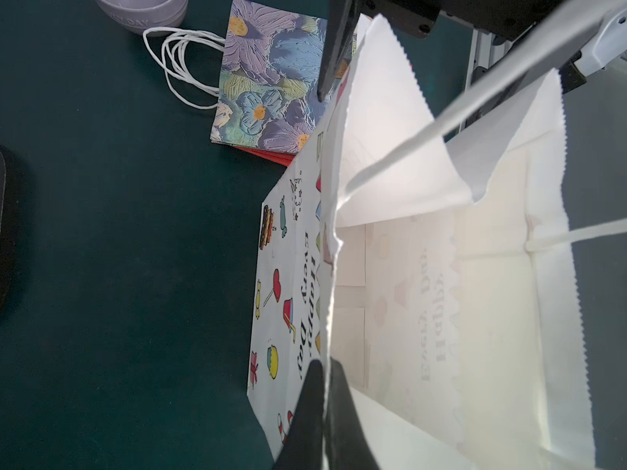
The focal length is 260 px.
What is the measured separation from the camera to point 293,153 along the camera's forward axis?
1.129ft

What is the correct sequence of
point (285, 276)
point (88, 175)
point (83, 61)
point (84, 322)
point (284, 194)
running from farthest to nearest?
1. point (83, 61)
2. point (88, 175)
3. point (84, 322)
4. point (284, 194)
5. point (285, 276)

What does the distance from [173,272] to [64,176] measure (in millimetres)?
169

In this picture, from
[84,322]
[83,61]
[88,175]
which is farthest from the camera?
[83,61]

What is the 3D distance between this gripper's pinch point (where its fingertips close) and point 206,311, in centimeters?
26.3

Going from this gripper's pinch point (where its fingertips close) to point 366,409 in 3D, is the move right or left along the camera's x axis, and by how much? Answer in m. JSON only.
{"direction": "right", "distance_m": 0.035}

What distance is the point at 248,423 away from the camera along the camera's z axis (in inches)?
12.06

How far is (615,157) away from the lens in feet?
1.549

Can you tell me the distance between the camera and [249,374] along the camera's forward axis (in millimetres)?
305

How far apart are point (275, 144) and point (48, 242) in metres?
0.278

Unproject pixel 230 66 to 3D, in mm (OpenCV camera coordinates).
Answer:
(-109, -209, 347)

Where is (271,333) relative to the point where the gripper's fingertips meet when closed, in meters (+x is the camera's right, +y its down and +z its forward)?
(-0.036, 0.022, 0.108)

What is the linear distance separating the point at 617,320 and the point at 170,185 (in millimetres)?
699

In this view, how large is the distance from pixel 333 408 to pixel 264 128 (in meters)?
0.330

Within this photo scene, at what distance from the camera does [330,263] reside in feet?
0.297

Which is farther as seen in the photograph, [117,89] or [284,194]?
[117,89]

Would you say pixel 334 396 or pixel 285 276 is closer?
pixel 334 396

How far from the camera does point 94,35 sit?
36.1 centimetres

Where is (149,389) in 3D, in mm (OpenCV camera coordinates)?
(-177, 157, 299)

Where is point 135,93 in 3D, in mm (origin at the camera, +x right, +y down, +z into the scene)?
(-235, -177, 356)

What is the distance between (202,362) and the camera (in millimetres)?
311

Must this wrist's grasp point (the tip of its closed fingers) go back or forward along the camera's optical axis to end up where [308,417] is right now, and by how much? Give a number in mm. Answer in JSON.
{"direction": "back", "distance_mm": 27}

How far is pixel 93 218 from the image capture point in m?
0.321

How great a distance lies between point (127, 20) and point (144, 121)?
0.110m

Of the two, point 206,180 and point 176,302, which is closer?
point 176,302

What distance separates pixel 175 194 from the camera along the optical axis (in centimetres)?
34.0

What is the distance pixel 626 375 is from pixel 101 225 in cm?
76.3
